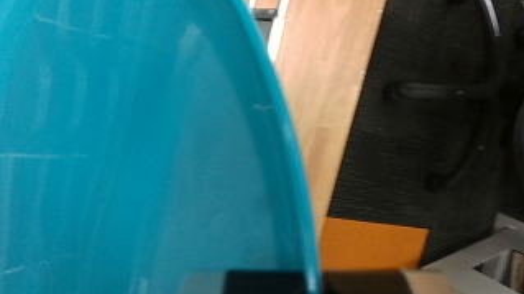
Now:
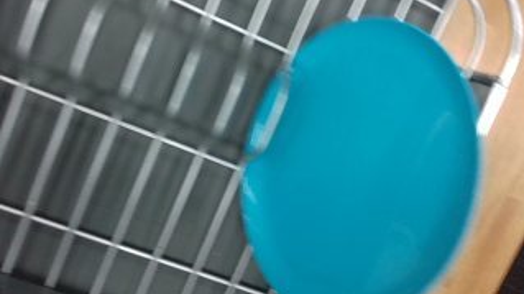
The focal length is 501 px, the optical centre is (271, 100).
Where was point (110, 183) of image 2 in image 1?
out of view
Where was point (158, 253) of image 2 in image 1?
out of view
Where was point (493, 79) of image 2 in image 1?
[273, 14]
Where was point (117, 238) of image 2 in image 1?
out of view
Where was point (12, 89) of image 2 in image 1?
out of view
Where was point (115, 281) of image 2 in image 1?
out of view
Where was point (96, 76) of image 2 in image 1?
out of view
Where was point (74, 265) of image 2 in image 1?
out of view
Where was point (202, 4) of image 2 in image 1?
out of view
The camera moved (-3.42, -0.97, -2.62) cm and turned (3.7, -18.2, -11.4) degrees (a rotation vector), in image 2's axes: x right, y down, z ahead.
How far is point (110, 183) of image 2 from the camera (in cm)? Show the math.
Same point in image 1: out of view, so can't triangulate
Depth ≈ 36.3 cm
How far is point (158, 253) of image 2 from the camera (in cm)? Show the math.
Same point in image 1: out of view, so can't triangulate
Depth ≈ 36.1 cm
